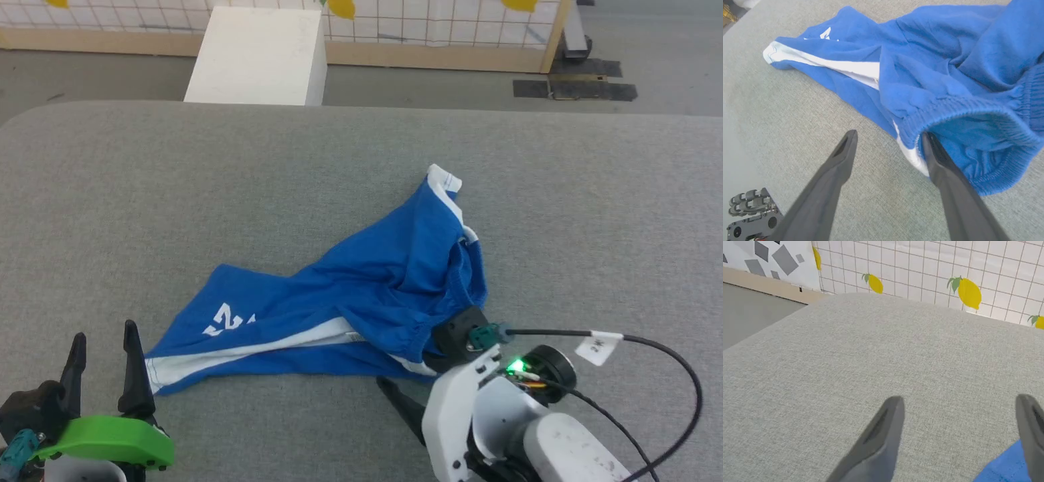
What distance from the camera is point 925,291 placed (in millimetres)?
969

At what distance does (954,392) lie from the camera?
0.847ft

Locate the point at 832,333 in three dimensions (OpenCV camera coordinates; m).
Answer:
(-0.059, -0.033, 0.366)

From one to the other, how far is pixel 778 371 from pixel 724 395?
0.158ft

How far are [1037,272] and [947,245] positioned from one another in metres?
0.276

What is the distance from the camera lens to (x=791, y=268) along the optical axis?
119.6cm

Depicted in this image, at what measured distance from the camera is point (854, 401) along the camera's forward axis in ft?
0.842

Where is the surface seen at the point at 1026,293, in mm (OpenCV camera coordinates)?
(424, -209, 806)

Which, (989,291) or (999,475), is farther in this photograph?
(989,291)

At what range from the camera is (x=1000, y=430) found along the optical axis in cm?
21.6

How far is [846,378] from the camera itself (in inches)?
11.28

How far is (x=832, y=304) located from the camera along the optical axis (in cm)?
45.7

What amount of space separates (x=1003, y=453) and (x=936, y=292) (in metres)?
0.820

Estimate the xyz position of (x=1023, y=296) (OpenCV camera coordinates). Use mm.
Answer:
(418, -202, 816)

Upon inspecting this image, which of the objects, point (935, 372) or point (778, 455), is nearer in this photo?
point (778, 455)

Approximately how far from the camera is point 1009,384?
26.4 centimetres

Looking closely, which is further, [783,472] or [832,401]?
[832,401]

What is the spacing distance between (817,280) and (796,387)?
954 mm

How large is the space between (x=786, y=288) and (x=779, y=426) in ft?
3.661

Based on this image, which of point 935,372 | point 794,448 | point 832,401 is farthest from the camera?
point 935,372

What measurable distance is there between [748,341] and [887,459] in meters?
0.327

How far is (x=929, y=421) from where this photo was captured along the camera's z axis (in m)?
0.231

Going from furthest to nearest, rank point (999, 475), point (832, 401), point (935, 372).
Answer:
point (935, 372)
point (832, 401)
point (999, 475)
